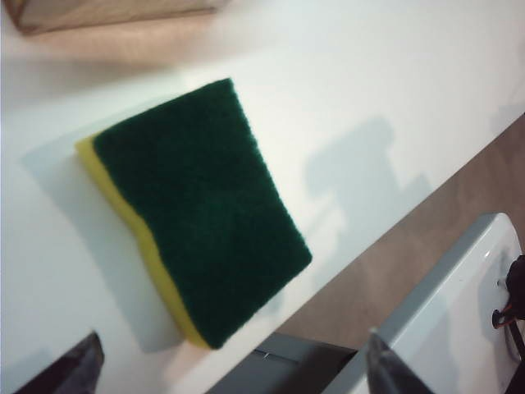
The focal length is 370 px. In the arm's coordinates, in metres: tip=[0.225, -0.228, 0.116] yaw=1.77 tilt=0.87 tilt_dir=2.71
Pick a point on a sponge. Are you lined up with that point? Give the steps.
Sponge: at (197, 205)
Where the gripper would land if lowered straight down: (131, 305)
Error right in the image ≈ 0.015 m
Error up in the image ≈ 0.044 m
Image right, in the arm's axes = (cos(yaw), sin(yaw)) = (cos(1.77), sin(1.77)) = (-0.198, 0.980)
Image up, in the arm's axes = (-sin(yaw), cos(yaw)) = (-0.980, -0.198)
Move = error right × image right + error up × image up = 0.015 × (-0.198, 0.980) + 0.044 × (-0.980, -0.198) = (-0.046, 0.006) m
Goal = tip + move = (0.225, -0.228) + (-0.046, 0.006) = (0.179, -0.222) m
Length of the move = √((-0.046)² + 0.006²) = 0.046 m
Lined up (within 0.02 m)? 0.046 ≥ 0.02, so no
